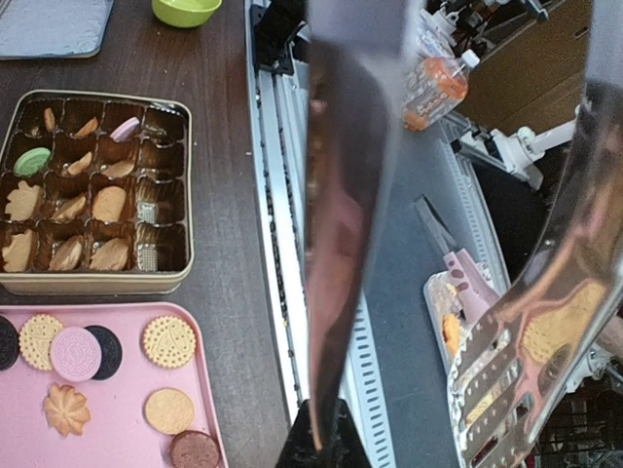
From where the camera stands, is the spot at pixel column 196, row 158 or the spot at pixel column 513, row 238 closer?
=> The spot at pixel column 196, row 158
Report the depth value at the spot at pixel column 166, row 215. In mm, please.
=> 274 mm
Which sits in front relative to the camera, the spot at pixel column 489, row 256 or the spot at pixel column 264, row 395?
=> The spot at pixel column 264, row 395
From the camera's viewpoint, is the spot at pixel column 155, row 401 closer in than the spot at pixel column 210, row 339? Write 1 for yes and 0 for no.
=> 1
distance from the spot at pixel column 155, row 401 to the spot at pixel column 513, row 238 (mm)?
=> 841 mm
